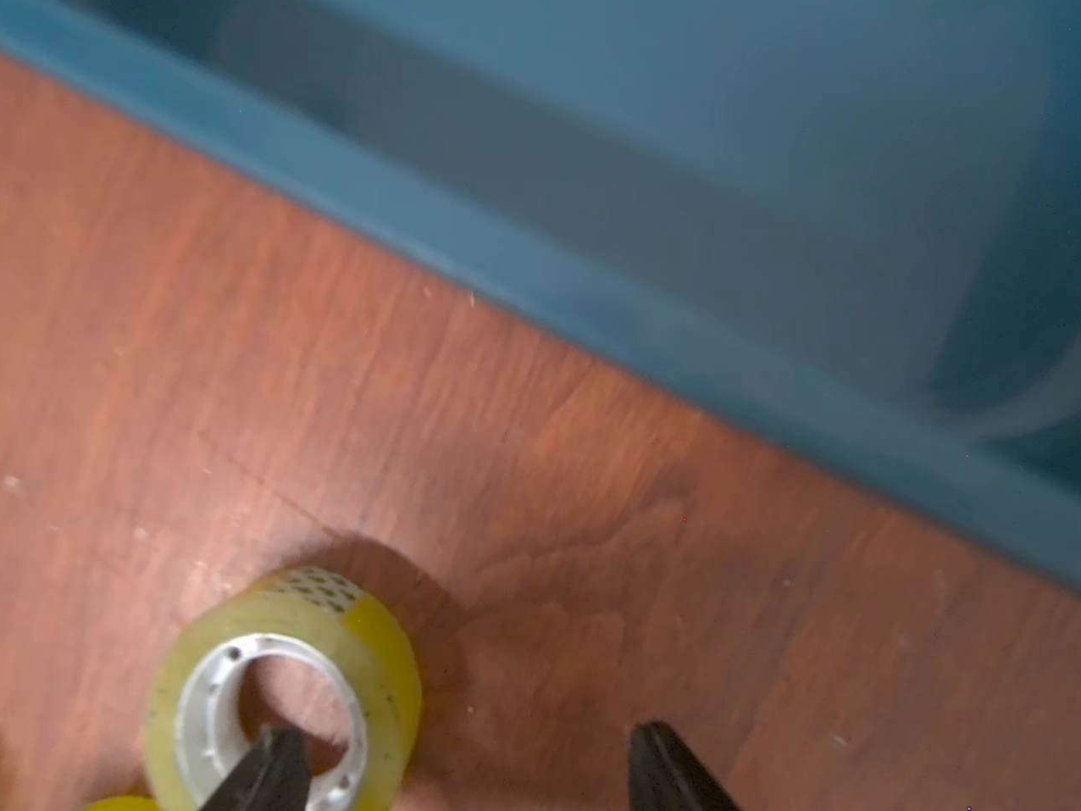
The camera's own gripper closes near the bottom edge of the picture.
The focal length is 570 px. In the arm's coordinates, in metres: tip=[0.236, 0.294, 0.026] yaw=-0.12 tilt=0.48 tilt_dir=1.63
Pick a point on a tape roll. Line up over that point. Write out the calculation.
Tape roll: pixel (388, 684)
Going straight down, the gripper lands at: (490, 716)
Gap right in the picture ≈ -0.017 m
Gap up in the picture ≈ 0.011 m
Picture right, in the arm's axes = (cos(yaw), sin(yaw)) = (cos(-0.12), sin(-0.12)) = (0.993, -0.120)
Picture up, in the arm's axes = (-sin(yaw), cos(yaw)) = (0.120, 0.993)
Move = gap right * picture right + gap up * picture up = -0.017 * (0.993, -0.120) + 0.011 * (0.120, 0.993) = (-0.016, 0.013) m
New position = tip + move = (0.236, 0.294) + (-0.016, 0.013) = (0.220, 0.307) m
Distance to move = sqrt((-0.016)^2 + 0.013^2) = 0.021 m
Lined up before moving (within 0.02 m)? 0.021 >= 0.02, so no
